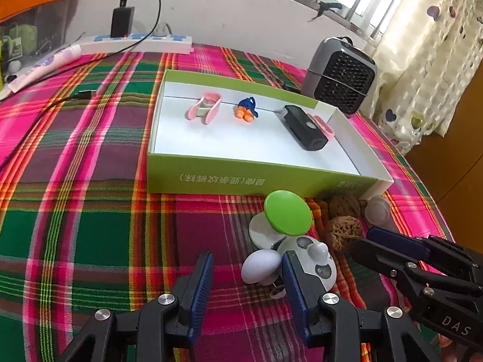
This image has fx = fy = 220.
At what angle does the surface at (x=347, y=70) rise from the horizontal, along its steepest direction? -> about 84 degrees
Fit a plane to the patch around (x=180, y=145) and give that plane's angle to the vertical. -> about 89 degrees
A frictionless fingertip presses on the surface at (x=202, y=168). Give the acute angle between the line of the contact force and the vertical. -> about 89 degrees
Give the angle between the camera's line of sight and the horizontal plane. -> about 44 degrees
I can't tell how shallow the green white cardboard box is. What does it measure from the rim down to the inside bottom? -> about 36 mm
